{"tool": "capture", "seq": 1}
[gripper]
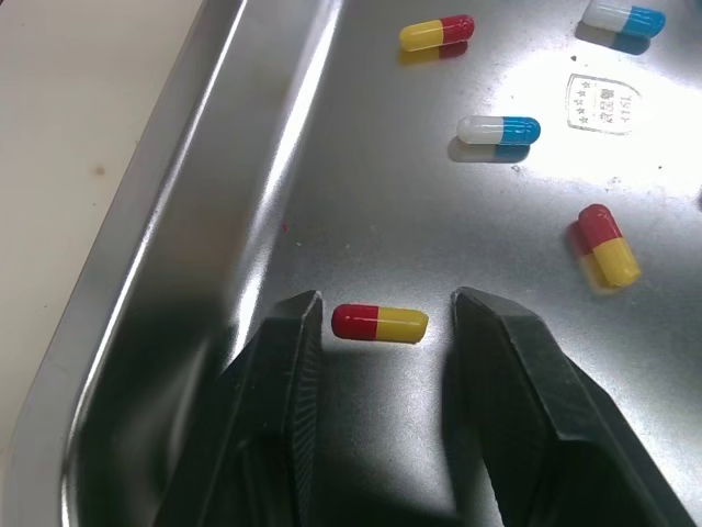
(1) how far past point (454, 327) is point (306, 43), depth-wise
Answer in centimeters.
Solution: About 2.9 cm.
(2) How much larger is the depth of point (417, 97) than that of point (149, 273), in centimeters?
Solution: About 3.7 cm.
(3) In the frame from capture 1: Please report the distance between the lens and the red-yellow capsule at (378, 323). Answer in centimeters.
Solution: About 9.8 cm.
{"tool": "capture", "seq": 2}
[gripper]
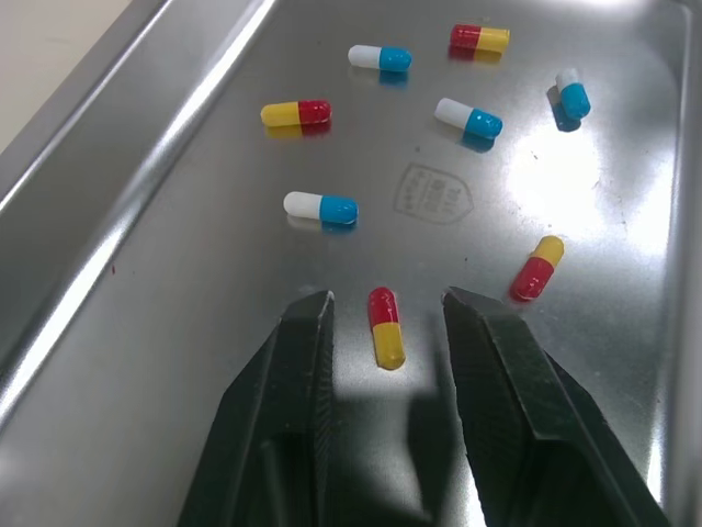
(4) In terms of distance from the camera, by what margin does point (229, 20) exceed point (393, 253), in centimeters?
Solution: About 3.6 cm.
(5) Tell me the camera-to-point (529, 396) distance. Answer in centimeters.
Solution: About 6.2 cm.
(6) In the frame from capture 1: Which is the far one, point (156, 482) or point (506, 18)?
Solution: Point (506, 18).
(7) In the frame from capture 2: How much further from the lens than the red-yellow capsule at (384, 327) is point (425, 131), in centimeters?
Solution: About 3.1 cm.
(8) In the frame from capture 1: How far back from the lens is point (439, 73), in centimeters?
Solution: About 12.7 cm.
